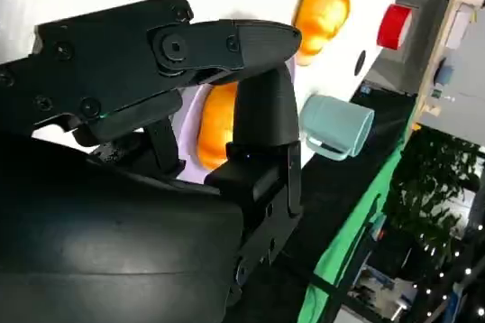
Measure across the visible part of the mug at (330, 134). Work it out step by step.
Real size ≈ 8.9 cm
Opposite edges: (324, 156), (341, 101)
Size in pixels = √((341 − 324)² + (156 − 101)²) = 58 px
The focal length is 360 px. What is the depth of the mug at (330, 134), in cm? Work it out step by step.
Distance = focal length × real size ÷ size in pixels = 360 × 8.9 ÷ 58 = 55.2 cm
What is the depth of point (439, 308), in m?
4.140
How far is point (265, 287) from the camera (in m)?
0.843
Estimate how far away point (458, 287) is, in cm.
419.8
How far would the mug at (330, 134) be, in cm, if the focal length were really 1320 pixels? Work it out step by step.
Distance = focal length × real size ÷ size in pixels = 1320 × 8.9 ÷ 58 = 202.6 cm
